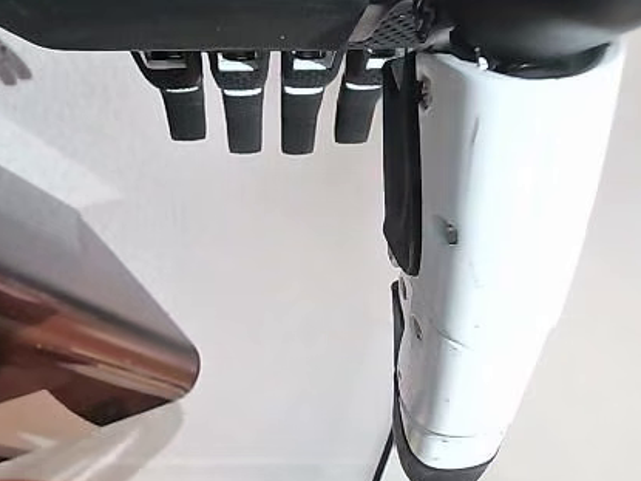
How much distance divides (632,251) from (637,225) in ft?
0.21

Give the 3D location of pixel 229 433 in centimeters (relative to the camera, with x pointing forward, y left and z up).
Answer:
(112.0, 20.0, -41.2)

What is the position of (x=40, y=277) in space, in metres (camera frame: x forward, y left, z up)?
(0.348, 0.200, -0.027)

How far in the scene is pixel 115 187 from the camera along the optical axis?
0.70m

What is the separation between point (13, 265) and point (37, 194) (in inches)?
12.33

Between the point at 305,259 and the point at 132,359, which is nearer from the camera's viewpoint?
the point at 132,359

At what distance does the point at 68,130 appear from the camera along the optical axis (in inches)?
24.43

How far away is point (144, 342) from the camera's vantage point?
0.45 meters

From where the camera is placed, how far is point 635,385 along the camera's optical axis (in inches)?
51.73

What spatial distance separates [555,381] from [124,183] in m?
1.20

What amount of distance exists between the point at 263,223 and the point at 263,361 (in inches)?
12.96

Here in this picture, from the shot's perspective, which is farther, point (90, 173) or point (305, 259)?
point (305, 259)

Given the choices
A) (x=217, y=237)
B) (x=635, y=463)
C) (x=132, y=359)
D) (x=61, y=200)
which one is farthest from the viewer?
(x=635, y=463)

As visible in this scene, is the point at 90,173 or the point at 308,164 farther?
the point at 308,164

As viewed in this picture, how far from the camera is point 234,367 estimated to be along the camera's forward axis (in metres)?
1.06

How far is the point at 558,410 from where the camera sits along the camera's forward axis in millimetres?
1395

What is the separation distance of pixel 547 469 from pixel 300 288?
820 mm

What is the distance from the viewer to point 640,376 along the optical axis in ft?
4.29

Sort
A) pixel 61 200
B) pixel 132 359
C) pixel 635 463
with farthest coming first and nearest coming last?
1. pixel 635 463
2. pixel 61 200
3. pixel 132 359

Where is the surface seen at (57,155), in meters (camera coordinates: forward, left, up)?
(0.620, 0.342, 0.109)

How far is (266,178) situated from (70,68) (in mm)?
438

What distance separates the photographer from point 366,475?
184.2 centimetres

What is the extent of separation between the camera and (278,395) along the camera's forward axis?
48.65 inches
